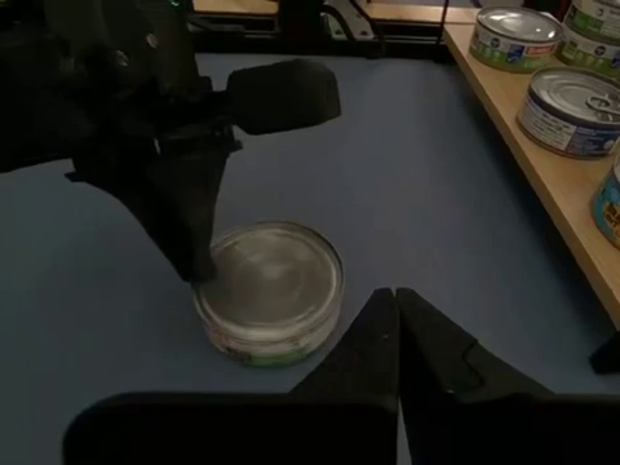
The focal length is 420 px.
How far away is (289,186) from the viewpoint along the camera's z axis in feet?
1.115

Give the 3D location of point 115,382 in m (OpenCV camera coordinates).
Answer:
(-0.103, 0.080, 0.232)

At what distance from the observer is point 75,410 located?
22.3cm

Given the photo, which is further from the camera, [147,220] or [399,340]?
[147,220]

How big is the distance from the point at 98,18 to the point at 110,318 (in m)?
0.169

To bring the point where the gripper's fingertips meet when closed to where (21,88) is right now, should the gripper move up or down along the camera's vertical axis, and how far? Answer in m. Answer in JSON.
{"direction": "up", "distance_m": 0.066}

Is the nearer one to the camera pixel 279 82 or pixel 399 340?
pixel 399 340

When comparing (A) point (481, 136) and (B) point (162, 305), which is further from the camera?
(A) point (481, 136)

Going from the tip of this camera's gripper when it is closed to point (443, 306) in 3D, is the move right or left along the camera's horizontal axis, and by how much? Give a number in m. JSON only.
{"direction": "right", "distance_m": 0.066}

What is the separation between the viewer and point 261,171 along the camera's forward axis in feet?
1.158

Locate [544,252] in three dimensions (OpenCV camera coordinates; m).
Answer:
(0.175, 0.015, 0.296)

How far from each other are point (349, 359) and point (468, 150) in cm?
35.7

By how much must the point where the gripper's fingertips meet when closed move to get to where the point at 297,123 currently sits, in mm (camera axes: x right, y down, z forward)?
(-26, -64, 68)

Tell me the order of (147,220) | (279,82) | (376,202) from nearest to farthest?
(279,82) → (147,220) → (376,202)

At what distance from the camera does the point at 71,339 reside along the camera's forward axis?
0.820 feet

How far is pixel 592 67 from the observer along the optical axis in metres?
0.394

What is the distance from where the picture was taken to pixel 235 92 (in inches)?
7.03

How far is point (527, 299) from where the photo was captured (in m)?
0.269

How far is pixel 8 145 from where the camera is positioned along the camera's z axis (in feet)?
0.538

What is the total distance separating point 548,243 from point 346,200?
158 mm

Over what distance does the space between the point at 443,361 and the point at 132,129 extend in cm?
17.5

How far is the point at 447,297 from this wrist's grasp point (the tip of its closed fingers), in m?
0.178

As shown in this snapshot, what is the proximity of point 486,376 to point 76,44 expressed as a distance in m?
0.159

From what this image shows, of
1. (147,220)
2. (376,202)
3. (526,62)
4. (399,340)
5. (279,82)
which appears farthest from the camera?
(526,62)

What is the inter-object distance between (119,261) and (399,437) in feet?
0.675

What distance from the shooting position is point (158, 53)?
19.1cm

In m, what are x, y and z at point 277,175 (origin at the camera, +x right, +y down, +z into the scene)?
(-0.026, -0.047, 0.349)
